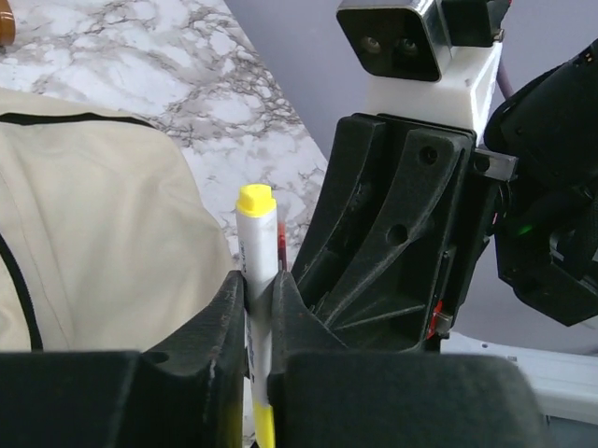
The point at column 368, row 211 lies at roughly 18.5 cm from the camera.
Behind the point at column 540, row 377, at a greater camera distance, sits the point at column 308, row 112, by 33.8 cm.
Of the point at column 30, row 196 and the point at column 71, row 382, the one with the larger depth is the point at column 30, row 196.
